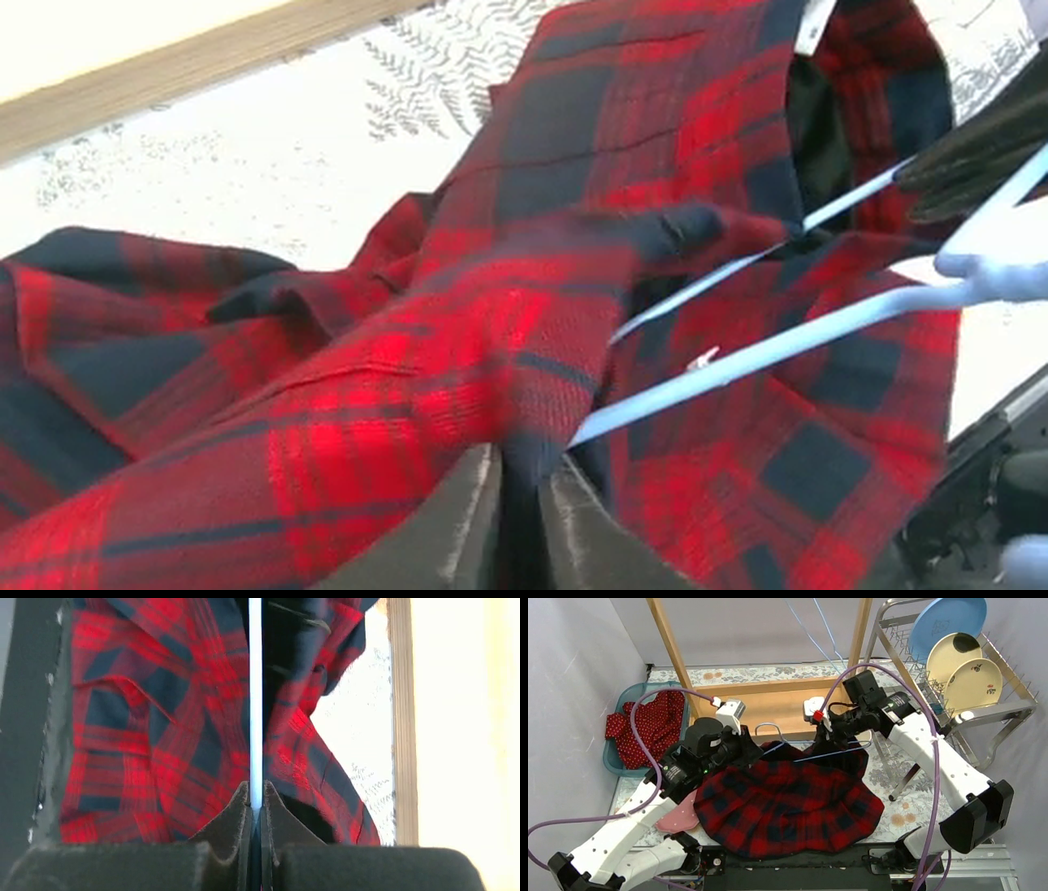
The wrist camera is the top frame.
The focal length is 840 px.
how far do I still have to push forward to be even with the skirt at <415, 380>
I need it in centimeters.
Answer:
Roughly 2.0 centimeters ahead of the tips.
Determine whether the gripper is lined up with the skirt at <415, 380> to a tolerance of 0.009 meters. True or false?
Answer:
false
